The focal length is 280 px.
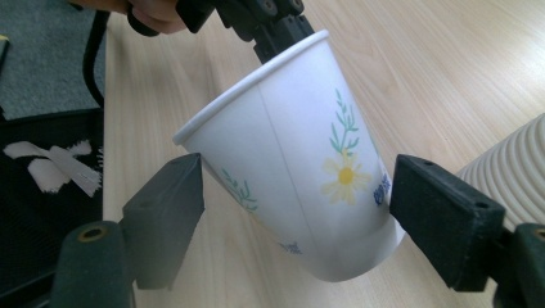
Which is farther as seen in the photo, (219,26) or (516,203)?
(219,26)

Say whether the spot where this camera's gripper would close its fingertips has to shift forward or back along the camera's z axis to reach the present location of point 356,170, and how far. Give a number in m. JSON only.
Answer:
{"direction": "back", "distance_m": 0.021}

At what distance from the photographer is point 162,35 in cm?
27.6

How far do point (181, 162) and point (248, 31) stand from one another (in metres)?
0.071

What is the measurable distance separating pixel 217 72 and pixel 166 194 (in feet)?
0.671

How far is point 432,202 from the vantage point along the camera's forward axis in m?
0.078

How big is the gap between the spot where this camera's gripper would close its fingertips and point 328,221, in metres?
0.024

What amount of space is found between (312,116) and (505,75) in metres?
0.336

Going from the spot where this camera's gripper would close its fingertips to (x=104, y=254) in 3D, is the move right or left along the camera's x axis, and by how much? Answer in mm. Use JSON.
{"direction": "left", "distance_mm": 43}

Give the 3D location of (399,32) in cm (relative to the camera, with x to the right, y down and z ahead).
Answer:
(14.8, -14.1, 32.4)

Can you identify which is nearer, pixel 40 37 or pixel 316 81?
pixel 316 81

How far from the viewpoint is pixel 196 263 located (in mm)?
165

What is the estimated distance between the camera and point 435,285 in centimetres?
17.3

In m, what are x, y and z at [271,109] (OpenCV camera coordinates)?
(0.000, -0.013, 0.084)

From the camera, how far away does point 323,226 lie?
0.105 metres

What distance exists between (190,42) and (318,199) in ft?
0.773

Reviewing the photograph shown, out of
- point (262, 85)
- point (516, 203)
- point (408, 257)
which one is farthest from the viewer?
point (408, 257)

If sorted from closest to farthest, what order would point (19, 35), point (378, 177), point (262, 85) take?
point (262, 85) → point (378, 177) → point (19, 35)

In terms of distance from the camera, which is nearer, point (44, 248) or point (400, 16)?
point (44, 248)

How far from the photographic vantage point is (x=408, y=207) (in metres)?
0.090

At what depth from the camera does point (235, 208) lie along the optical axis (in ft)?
0.614

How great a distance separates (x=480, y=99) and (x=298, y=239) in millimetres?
267

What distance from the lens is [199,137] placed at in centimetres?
8.6

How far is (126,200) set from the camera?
0.183 meters

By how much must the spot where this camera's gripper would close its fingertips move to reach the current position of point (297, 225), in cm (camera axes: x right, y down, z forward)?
(0.2, 2.3, 0.1)

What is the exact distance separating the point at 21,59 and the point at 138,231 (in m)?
1.608

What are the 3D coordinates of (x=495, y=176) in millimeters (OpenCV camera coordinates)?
(121, 12, 150)
